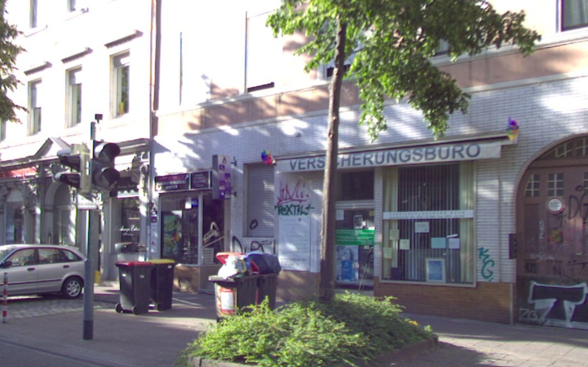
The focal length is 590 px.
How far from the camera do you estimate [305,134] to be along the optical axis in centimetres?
1442

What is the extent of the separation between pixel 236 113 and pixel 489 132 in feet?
21.3

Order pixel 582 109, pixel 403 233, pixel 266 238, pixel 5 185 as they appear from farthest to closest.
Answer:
pixel 5 185 → pixel 266 238 → pixel 403 233 → pixel 582 109

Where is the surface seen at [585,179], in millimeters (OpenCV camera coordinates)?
(5170, -40, 11424)

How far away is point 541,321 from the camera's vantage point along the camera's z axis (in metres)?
11.6

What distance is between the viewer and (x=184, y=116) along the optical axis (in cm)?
1686

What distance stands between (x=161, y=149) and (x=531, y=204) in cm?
1010

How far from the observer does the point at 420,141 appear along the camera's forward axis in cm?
1277

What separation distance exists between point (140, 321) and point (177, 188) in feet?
20.2

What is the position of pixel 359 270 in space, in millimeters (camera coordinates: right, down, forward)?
(1457, 1949, 13642)

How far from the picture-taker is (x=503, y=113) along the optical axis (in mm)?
11956

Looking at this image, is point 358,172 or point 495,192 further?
point 358,172

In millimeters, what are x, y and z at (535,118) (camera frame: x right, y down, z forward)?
(4366, -1133, 11636)

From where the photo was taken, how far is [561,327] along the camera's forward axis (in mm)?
11372

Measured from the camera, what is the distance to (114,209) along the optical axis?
19141 millimetres

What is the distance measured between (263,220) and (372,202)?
308cm

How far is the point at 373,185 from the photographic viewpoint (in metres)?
16.3

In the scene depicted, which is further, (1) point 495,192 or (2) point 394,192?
(2) point 394,192

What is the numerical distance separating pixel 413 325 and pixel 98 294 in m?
10.7

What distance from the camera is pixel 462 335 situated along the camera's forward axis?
409 inches

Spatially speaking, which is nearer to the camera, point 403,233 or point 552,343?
point 552,343

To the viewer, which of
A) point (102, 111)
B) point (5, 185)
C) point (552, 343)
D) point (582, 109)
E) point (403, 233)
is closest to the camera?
point (552, 343)

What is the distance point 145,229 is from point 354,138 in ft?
23.9
